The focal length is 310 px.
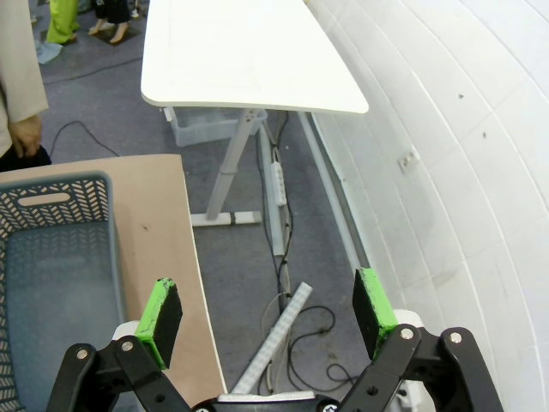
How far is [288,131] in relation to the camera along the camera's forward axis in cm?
190.9

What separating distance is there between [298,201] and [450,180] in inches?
32.80

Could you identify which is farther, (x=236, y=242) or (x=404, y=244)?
(x=236, y=242)

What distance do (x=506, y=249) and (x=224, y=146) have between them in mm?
1464

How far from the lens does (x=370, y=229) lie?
157.1 centimetres

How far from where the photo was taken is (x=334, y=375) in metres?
1.315

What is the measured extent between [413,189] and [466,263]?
406mm

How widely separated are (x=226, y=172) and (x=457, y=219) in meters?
0.893

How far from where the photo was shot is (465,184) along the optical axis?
1.012 m

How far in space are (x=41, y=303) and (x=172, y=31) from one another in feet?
2.367

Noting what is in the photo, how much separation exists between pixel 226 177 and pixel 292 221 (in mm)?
597

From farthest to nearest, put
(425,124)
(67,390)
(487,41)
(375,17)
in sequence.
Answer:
(375,17), (425,124), (487,41), (67,390)

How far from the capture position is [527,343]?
759 millimetres

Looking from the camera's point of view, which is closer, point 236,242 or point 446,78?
point 446,78

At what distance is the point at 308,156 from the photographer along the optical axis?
186.3cm

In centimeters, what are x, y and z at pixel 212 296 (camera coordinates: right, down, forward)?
(-27.7, 36.5, 132.9)

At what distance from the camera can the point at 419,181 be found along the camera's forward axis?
1228mm

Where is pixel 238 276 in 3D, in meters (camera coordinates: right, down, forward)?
(-0.169, 0.288, 1.405)

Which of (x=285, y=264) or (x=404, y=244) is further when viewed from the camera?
(x=285, y=264)

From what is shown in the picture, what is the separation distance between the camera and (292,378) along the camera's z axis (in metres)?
1.258

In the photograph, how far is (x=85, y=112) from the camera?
4.938 ft

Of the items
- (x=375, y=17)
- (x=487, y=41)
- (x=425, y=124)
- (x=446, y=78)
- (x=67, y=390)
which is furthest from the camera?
(x=375, y=17)

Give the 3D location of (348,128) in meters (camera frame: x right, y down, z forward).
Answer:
(0.407, -0.471, 1.644)
